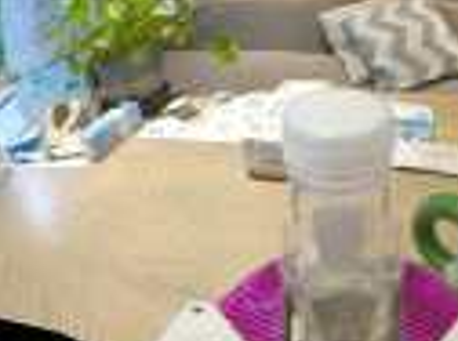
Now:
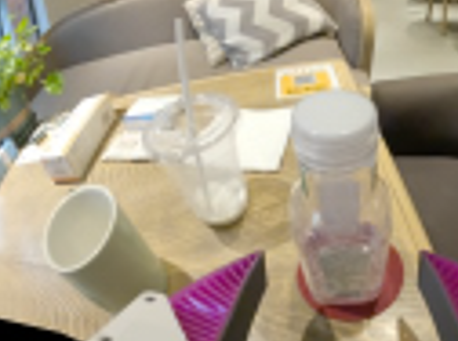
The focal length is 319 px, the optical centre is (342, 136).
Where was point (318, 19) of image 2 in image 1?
out of view
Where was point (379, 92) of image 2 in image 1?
out of view
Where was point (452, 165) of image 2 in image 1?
out of view
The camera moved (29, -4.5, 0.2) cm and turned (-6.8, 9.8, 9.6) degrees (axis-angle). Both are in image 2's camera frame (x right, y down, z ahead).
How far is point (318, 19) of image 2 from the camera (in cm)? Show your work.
Same point in image 1: out of view, so can't triangulate
Depth ≈ 111.4 cm
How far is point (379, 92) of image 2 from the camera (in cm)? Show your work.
Same point in image 1: out of view, so can't triangulate
Depth ≈ 67.5 cm
